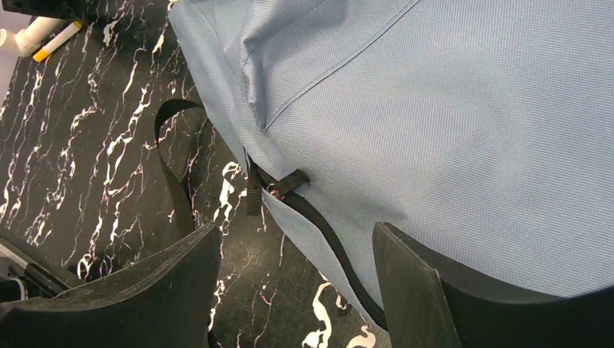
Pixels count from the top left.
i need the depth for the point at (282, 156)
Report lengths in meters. About 0.221 m.
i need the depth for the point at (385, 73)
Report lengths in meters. About 0.191 m.
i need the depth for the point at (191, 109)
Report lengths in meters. About 0.432 m.
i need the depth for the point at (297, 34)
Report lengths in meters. About 0.206 m.
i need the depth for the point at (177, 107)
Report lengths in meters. About 0.407 m.
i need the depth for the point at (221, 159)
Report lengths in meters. About 0.398 m.
